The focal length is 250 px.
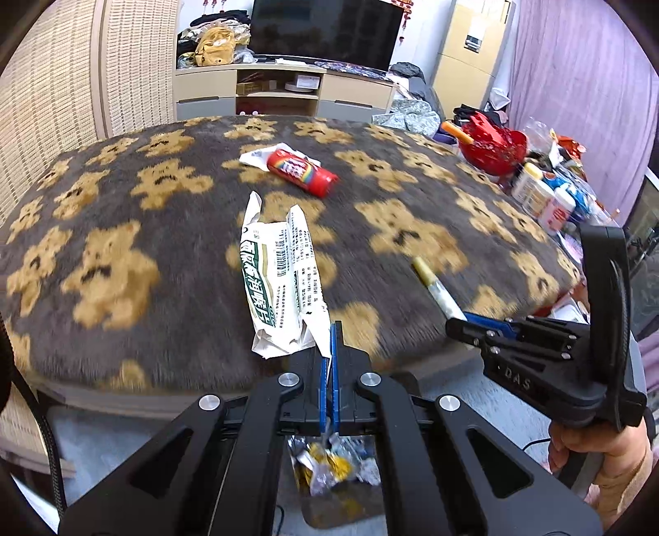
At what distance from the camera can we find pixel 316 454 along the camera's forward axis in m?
0.350

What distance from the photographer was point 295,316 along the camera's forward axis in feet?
0.411

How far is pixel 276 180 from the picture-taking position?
301mm

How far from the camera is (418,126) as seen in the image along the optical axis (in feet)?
4.581

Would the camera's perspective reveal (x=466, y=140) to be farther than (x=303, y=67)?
No

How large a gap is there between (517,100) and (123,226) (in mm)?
2406

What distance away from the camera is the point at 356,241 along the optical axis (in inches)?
9.77

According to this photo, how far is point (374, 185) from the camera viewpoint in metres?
0.334

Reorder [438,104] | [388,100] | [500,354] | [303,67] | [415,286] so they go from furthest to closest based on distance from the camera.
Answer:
[438,104]
[388,100]
[303,67]
[415,286]
[500,354]

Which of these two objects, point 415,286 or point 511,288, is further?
point 511,288

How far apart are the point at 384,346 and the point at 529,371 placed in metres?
0.111

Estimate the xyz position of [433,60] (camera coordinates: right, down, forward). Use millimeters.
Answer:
(850, -1693, 1455)

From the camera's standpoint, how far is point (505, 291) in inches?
9.50

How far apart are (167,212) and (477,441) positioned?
301 millimetres

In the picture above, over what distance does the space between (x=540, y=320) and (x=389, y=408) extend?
18.4cm

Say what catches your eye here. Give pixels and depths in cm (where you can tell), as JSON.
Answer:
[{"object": "TV cabinet", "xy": [288, 90], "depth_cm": 131.4}, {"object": "woven screen", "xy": [54, 103]}, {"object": "red candy tube", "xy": [302, 171], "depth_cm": 28.5}, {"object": "red bowl", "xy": [494, 149], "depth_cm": 48.4}, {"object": "trash bin", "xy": [329, 470], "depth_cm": 33.6}]

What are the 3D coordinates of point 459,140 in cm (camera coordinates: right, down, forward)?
(35.0, -34.2, 56.8)

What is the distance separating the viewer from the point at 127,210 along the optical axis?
22.0cm
